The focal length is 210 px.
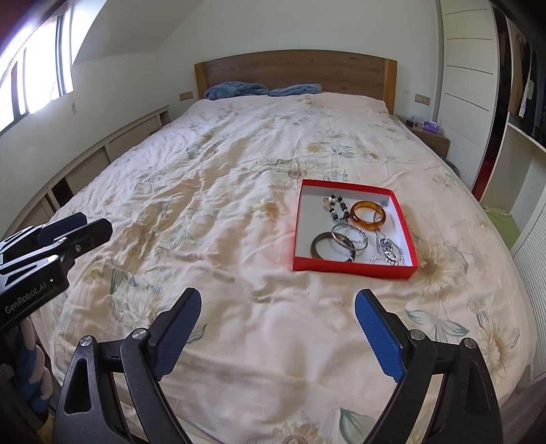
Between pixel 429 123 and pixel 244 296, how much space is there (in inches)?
80.17

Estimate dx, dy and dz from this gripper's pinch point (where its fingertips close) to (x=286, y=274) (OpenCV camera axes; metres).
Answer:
(0.012, 0.025, 0.185)

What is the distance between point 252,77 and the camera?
4.940ft

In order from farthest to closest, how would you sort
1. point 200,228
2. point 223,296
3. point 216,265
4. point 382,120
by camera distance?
point 382,120 > point 200,228 > point 216,265 > point 223,296

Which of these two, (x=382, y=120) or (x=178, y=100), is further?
(x=178, y=100)

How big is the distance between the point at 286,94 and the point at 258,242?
1411 millimetres

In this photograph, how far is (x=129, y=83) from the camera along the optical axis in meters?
1.175

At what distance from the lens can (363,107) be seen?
1193 millimetres

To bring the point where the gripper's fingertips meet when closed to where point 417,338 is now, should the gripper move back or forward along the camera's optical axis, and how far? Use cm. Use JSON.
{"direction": "back", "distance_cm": 6.9}

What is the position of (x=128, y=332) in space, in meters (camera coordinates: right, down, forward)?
(-0.228, 0.152, 0.235)

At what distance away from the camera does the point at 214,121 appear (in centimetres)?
109.4

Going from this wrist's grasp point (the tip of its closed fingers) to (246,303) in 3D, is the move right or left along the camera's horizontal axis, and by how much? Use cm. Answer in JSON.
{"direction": "left", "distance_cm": 4.7}

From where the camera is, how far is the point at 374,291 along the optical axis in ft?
0.925

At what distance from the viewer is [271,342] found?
0.238 meters

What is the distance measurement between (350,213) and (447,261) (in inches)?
8.80

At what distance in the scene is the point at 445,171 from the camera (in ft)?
1.766

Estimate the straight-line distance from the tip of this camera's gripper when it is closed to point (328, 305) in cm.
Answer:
16.5

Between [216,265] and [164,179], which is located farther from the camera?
[164,179]

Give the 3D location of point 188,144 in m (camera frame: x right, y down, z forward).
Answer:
(-0.384, -0.379, 0.790)

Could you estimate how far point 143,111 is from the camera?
149.7 cm

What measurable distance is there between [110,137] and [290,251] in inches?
72.68

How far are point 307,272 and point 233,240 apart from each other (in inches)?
5.99

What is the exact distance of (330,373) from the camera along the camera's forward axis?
199 millimetres

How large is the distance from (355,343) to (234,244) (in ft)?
0.858

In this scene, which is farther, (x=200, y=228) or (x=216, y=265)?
(x=200, y=228)

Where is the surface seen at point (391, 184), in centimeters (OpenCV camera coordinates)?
(29.1, -12.3, 47.2)

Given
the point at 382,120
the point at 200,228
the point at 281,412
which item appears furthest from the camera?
the point at 382,120
